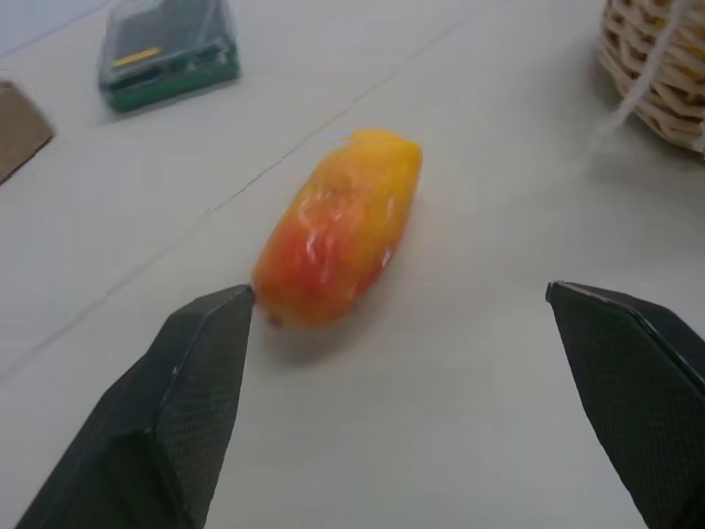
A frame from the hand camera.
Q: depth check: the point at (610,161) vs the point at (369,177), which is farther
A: the point at (610,161)
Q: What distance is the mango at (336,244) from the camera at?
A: About 18.1 cm.
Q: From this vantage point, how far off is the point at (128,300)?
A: 23.9 cm from the camera.
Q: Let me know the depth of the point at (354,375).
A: 18.4 cm, roughly.
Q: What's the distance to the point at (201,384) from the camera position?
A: Approximately 6.7 cm.
